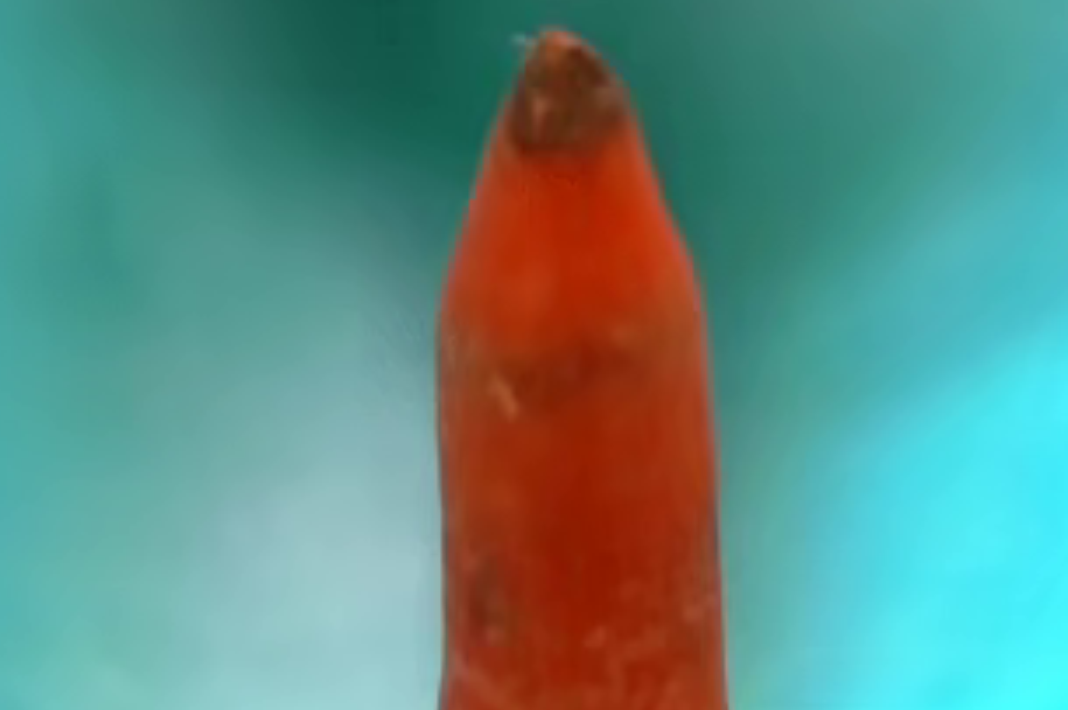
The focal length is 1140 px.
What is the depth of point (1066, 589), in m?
0.13
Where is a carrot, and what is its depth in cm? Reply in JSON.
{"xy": [586, 697], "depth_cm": 7.4}
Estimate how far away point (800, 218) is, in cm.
10.8
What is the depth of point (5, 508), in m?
0.12
